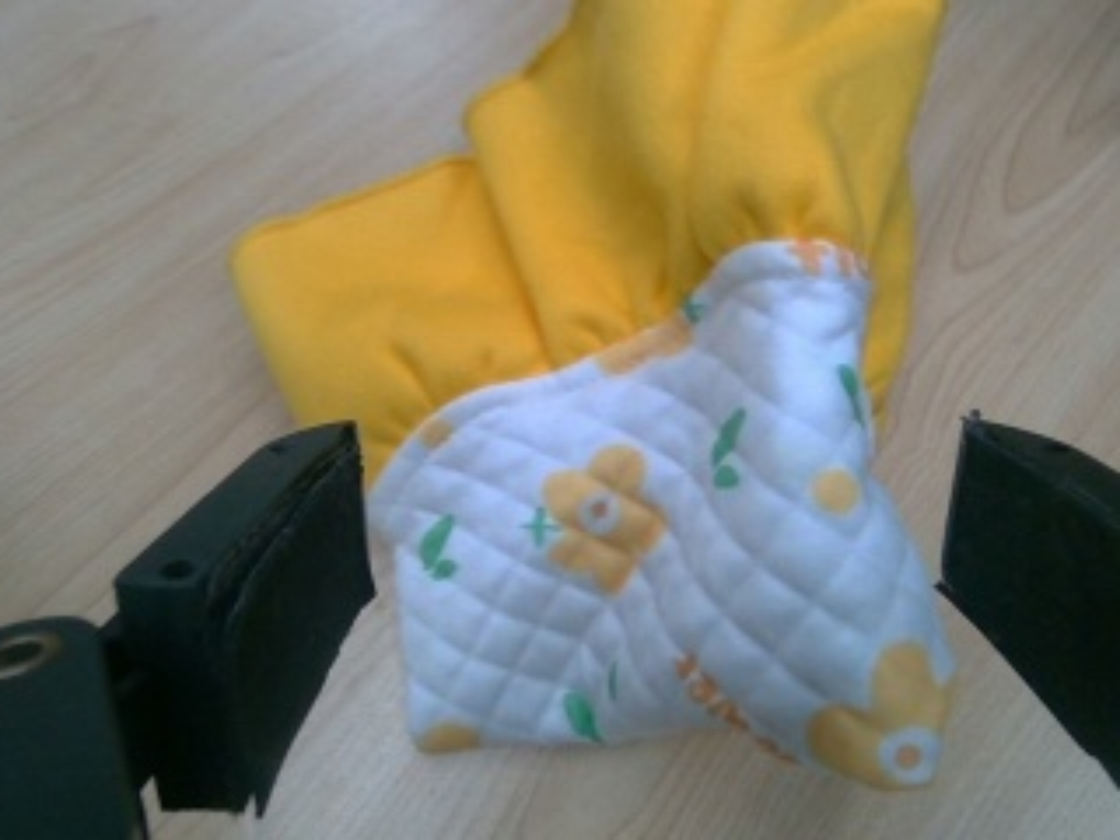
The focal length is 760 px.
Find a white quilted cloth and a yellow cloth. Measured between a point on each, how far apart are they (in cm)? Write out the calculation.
White quilted cloth: pixel (663, 582), depth ≈ 14.6 cm
Yellow cloth: pixel (694, 134), depth ≈ 14.0 cm
Difference across the image ≈ 8.4 cm
Depth difference = 14.6 − 14.0 = 0.6 cm
Total distance = √(difference across the image² + depth difference²) = √(8.4² + 0.6²) = 8.4 cm
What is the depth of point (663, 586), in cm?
14.5
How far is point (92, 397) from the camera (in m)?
0.213
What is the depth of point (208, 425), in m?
0.209
